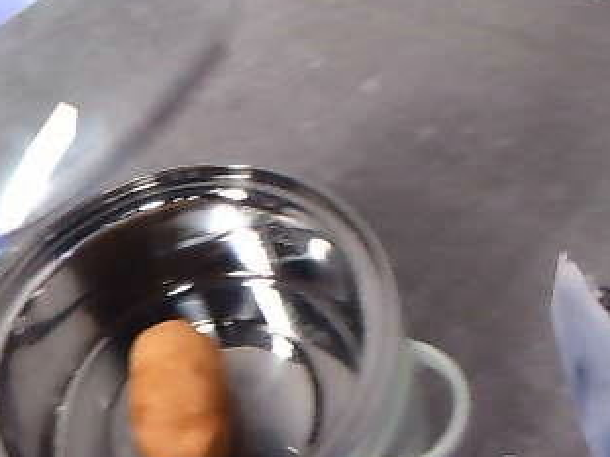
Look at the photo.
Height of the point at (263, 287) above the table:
0.064 metres
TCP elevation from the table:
0.399 metres
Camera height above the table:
0.507 metres
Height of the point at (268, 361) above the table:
0.022 metres
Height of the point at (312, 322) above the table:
0.050 metres
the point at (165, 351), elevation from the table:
0.109 metres
